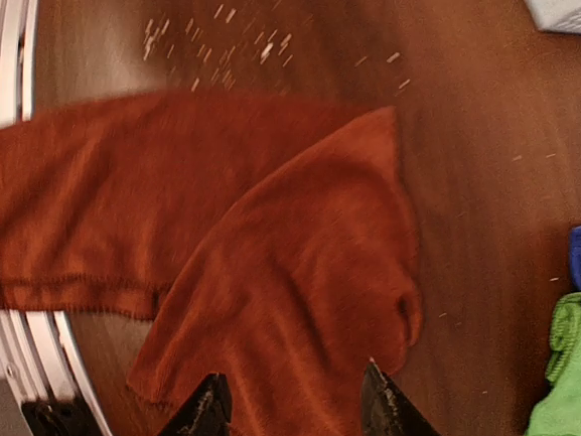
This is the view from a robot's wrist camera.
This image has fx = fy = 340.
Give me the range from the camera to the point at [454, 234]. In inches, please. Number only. 9.2
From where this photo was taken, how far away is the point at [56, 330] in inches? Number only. 8.2
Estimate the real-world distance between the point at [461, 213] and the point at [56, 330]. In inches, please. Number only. 12.6
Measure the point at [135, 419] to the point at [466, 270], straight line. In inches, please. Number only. 10.9
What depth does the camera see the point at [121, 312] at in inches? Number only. 8.4
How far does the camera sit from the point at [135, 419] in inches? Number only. 8.3
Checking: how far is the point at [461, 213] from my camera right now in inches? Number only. 9.2
